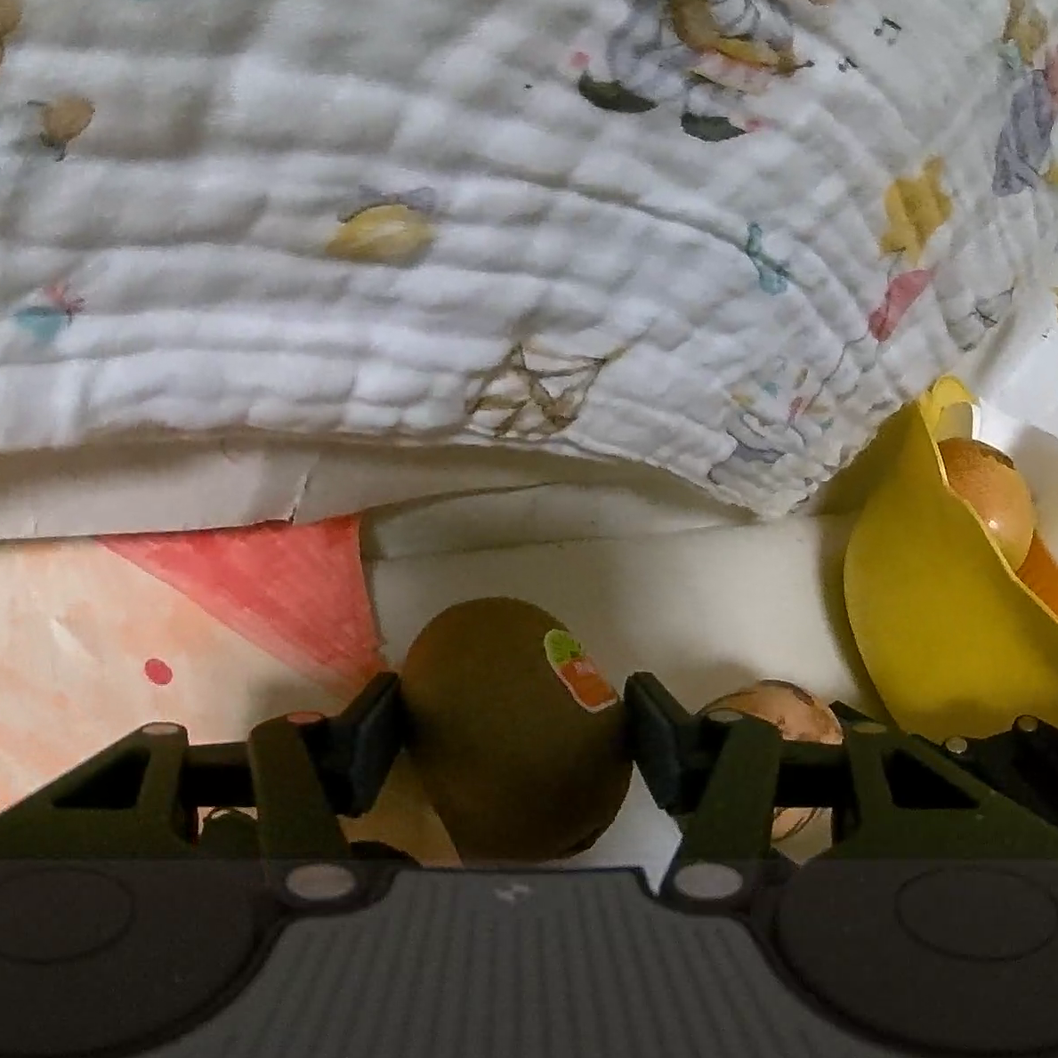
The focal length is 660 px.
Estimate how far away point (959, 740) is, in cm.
15.8
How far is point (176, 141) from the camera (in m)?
0.07
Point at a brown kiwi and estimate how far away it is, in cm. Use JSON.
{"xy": [525, 774], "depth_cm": 12.1}
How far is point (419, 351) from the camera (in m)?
0.12
